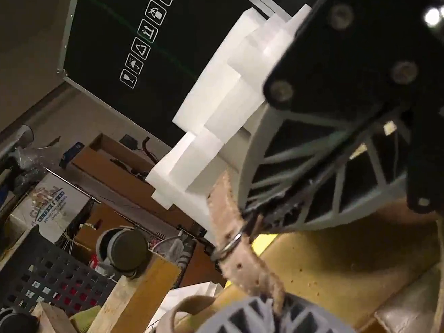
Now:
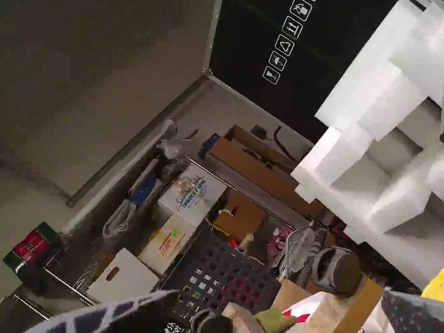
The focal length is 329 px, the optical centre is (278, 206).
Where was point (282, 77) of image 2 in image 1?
[141, 81]
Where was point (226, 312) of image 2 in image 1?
[35, 312]
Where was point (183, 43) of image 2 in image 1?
[49, 45]
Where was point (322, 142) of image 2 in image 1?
[177, 147]
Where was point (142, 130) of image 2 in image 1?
out of view
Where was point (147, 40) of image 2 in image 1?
[9, 41]
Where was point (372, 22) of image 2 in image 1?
[223, 31]
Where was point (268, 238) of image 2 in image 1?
hidden
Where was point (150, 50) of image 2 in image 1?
[12, 52]
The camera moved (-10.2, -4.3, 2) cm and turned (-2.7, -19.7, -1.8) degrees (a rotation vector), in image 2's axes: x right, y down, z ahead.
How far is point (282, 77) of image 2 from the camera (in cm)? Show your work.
Same point in image 1: (141, 81)
Lens distortion: too large to triangulate
Estimated depth ≈ 135.6 cm
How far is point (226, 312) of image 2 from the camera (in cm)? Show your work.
Same point in image 1: (35, 312)
Lens distortion: too large to triangulate
Estimated depth ≈ 48.1 cm
